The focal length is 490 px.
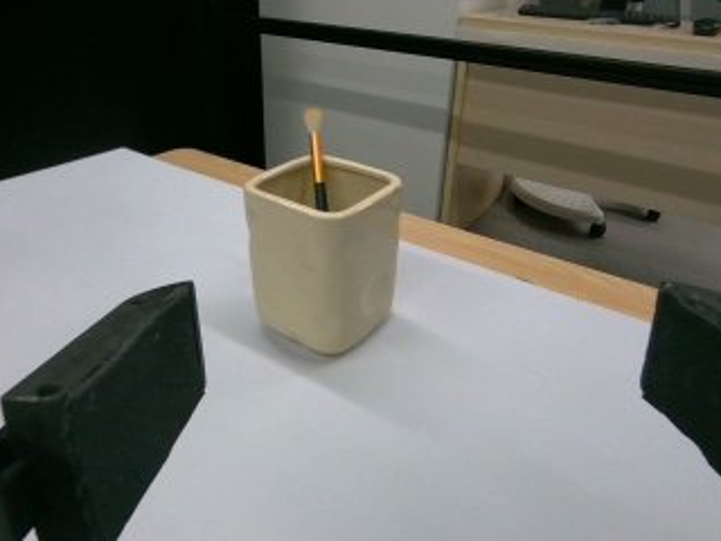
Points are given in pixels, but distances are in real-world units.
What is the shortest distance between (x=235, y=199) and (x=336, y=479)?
1.207 ft

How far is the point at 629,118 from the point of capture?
1.191m

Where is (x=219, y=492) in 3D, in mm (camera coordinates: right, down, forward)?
(-69, 109, 242)

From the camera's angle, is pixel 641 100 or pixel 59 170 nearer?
pixel 59 170

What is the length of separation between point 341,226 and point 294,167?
83 mm

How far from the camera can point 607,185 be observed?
51.35 inches

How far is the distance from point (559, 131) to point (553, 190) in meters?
0.578

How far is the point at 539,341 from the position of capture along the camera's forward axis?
0.345 meters

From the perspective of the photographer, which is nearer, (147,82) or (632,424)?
(632,424)

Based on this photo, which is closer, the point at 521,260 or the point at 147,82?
the point at 521,260

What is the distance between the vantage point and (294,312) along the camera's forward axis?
0.314 metres

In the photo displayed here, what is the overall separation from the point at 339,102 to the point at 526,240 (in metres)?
0.817

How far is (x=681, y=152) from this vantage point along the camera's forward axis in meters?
1.158

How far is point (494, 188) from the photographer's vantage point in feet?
6.440

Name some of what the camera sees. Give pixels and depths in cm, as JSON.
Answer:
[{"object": "cup", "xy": [325, 253], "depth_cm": 27.7}]

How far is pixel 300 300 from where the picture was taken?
304 millimetres

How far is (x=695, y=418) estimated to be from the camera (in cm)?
7.2

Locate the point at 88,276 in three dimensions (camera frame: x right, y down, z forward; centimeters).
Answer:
(-22.1, 0.5, 40.5)
